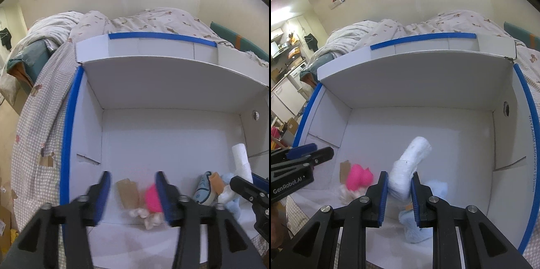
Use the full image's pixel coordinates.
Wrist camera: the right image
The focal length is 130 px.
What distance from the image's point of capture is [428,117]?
23.5 centimetres

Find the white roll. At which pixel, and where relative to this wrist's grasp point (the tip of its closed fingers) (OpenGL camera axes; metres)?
(411, 163), offset (0.010, 0.020, 0.014)

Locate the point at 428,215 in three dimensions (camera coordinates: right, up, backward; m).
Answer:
(0.014, -0.049, -0.065)

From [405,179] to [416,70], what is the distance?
144mm

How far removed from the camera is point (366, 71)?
0.595 feet

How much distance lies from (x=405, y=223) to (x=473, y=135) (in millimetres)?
172

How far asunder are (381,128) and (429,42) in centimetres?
28.8

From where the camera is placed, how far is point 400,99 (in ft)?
0.791

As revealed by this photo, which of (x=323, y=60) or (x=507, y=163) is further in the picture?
(x=323, y=60)

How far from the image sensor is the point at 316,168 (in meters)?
0.212

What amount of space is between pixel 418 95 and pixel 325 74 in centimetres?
20.8

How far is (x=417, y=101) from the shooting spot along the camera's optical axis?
0.235 m

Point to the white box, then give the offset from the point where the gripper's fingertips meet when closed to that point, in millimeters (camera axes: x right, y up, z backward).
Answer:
(462, 149), offset (99, 23, -68)

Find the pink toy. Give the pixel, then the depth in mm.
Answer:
(359, 179), 189 mm

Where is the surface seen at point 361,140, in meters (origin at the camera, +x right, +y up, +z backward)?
(-0.096, -0.012, -0.264)

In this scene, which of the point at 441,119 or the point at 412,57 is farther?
the point at 441,119

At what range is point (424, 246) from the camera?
0.107 meters

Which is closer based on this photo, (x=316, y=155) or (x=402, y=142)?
(x=316, y=155)

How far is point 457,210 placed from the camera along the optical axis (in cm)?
6.8

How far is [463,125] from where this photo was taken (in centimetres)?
20.9
